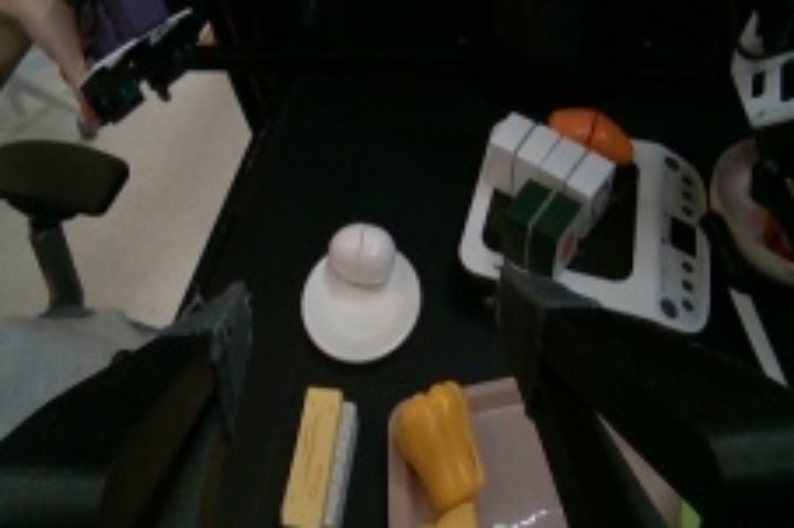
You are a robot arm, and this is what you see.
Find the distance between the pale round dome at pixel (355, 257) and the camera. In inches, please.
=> approx. 17.6 in
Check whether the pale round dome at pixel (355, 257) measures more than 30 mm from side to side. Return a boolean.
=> true
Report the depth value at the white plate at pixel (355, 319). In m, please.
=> approx. 0.442 m
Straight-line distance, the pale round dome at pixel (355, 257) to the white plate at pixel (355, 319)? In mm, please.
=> approx. 38 mm
